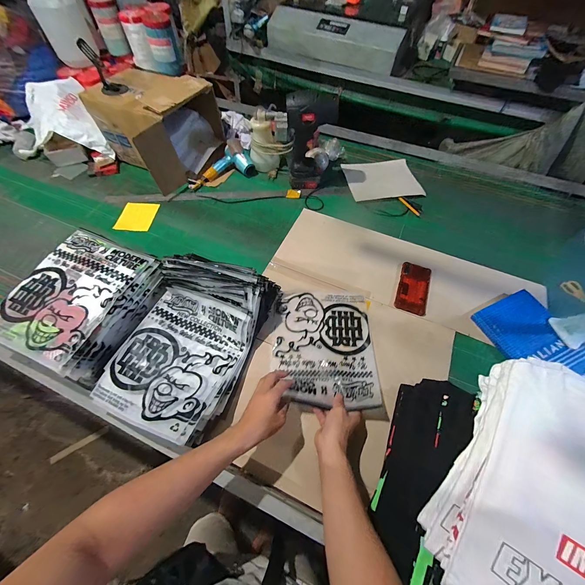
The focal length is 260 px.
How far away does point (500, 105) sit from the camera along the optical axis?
4.346 feet

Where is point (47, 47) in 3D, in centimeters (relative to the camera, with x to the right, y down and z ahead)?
(-114.6, -114.4, 123.3)

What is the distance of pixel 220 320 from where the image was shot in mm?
650

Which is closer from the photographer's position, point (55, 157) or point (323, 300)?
point (323, 300)

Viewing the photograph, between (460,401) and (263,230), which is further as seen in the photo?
(263,230)

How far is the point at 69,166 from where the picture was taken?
105.2 centimetres

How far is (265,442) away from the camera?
1.819 ft

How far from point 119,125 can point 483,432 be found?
4.106 feet

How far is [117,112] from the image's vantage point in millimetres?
845

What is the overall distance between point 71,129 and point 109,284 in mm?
744

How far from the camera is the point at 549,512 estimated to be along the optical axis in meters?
0.265

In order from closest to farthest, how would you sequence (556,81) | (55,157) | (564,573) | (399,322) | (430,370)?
(564,573) → (430,370) → (399,322) → (55,157) → (556,81)

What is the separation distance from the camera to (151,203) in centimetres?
93.4

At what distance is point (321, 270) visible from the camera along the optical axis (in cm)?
78.8

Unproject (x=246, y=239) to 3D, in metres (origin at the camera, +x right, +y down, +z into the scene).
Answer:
(-0.148, -0.170, 0.848)

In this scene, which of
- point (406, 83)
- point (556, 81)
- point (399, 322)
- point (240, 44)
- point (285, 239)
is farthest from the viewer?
point (240, 44)

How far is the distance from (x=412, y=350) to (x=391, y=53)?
164.8cm

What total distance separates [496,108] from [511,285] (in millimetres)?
1190

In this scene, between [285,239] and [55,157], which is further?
[55,157]

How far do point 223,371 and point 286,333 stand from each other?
17.9 centimetres

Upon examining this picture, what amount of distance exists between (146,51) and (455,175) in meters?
1.336

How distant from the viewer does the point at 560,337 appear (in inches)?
25.20

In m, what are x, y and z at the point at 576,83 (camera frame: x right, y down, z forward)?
(1.224, -0.899, 1.137)
